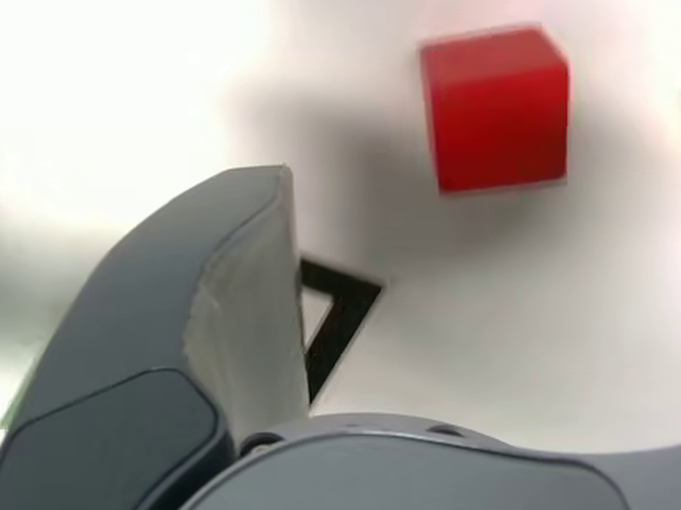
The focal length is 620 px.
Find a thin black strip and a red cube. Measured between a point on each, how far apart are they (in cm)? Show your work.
Thin black strip: at (354, 294), depth ≈ 27.9 cm
Red cube: at (498, 84), depth ≈ 17.9 cm
Offset in the image plane ≈ 7.8 cm
Depth offset = 27.9 - 17.9 = 10.0 cm
Straight-line distance = sqrt(offset in the image plane^2 + depth offset^2) = sqrt(7.8^2 + 10.0^2) = 12.7 cm
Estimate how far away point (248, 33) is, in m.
0.219
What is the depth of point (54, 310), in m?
0.303
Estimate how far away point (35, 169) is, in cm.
26.0
